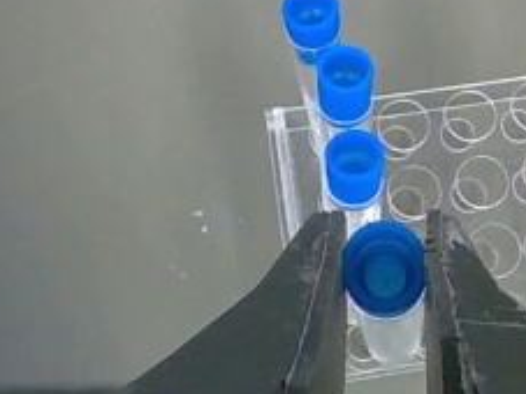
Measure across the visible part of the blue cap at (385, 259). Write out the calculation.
Physical size ≈ 1.3 cm
Opposite edges: (385, 223), (385, 316)
Apparent size = 316 − 223 = 93 px
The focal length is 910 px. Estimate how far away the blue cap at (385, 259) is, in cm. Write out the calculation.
Depth = focal length × physical size ÷ apparent size = 910 × 1.3 ÷ 93 = 12.7 cm
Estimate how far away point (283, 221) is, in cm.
27.6
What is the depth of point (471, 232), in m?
0.266
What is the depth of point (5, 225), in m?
0.273
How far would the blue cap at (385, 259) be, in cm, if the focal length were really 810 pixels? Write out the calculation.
Depth = focal length × physical size ÷ apparent size = 810 × 1.3 ÷ 93 = 11.3 cm
